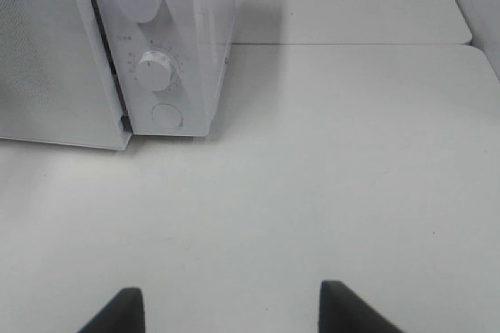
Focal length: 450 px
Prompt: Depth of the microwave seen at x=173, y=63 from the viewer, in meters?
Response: 0.447 meters

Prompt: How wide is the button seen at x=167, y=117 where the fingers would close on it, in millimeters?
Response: 34 millimeters

